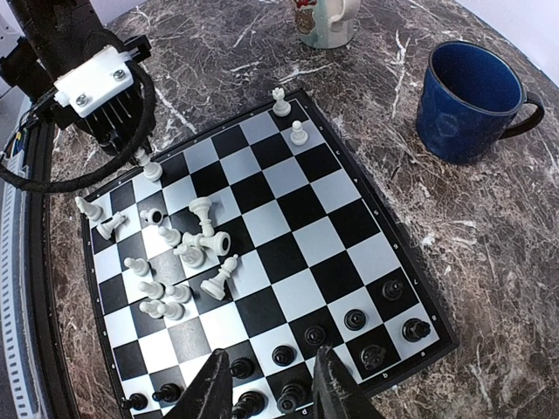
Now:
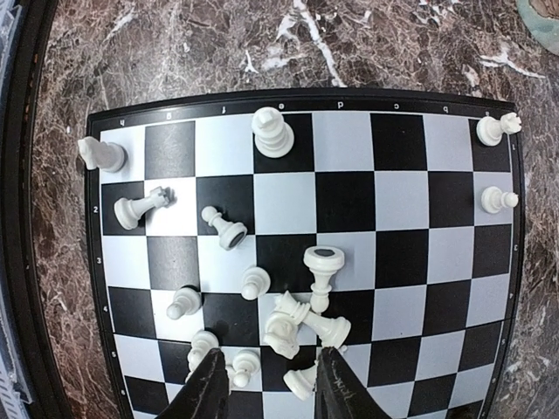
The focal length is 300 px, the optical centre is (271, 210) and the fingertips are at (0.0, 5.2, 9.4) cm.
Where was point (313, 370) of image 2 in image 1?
[219, 275]
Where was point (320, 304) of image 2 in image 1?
[207, 230]
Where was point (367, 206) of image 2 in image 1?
[220, 176]
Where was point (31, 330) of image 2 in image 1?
[52, 363]
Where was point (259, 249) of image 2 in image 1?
[173, 222]
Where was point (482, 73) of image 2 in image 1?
[282, 88]
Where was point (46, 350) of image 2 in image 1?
[63, 373]
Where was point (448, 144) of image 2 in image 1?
[258, 127]
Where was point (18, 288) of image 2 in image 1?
[43, 333]
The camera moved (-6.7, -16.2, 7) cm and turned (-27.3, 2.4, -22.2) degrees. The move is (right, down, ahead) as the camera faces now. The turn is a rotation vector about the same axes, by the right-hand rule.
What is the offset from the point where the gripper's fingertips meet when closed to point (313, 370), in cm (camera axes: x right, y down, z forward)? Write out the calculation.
Match in image 1: (219, 275)
Lens distortion: large, but it has little effect on this depth
Without the rotation = (219, 275) rotated by (27.3, -2.4, 22.2) degrees = (211, 104)
Shift in y = 104 − 370 = -266 px
Pixels from centre = 104 − 210 = -106 px
Depth = (focal length × move down − pixels from centre × move ahead) ÷ shift = (300 × (-16.2) − (-106) × 7) ÷ (-266) = (-4860 − (-742)) ÷ (-266) = -4118 ÷ (-266) = 15.5 cm
Right of the camera ≈ 2.4 cm
Down from the camera ≈ 9.2 cm
Offset = (right, down, depth) − fingertips = (2.4, 9.2, 15.5) − (0.0, 5.2, 9.4) = (2.4, 4.0, 6.1) cm
Between the fingers? no
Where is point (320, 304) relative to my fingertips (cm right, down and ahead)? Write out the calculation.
Match in image 1: (207, 230)
Lens distortion: small
Without the rotation = (207, 230) rotated by (27.3, -2.4, 22.2) degrees = (213, 50)
Shift in y = 50 − 304 = -254 px
Pixels from centre = 50 − 210 = -160 px
Depth = (focal length × move down − pixels from centre × move ahead) ÷ shift = (300 × (-16.2) − (-160) × 7) ÷ (-254) = (-4860 − (-1120)) ÷ (-254) = -3740 ÷ (-254) = 14.7 cm
Right of the camera ≈ 2.5 cm
Down from the camera ≈ 4.8 cm
Offset = (right, down, depth) − fingertips = (2.5, 4.8, 14.7) − (0.0, 5.2, 9.4) = (2.5, -0.4, 5.3) cm
Between the fingers? no
